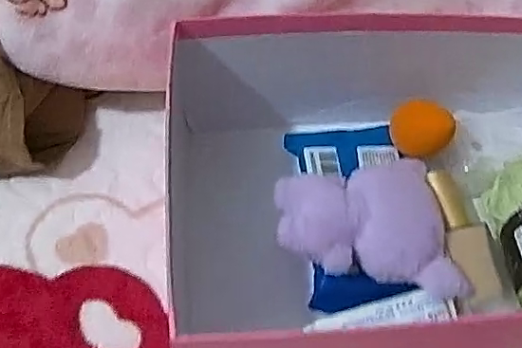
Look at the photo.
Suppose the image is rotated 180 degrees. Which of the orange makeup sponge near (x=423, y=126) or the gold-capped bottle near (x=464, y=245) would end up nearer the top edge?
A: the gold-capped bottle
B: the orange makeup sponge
A

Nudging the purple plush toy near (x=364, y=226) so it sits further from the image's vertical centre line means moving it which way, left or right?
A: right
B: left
A

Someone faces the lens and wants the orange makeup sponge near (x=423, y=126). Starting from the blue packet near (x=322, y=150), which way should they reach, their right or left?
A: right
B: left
B

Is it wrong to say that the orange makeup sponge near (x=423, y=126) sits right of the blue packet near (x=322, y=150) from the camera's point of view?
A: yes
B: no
B

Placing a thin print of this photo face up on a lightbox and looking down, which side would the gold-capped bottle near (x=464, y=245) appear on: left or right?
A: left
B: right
B

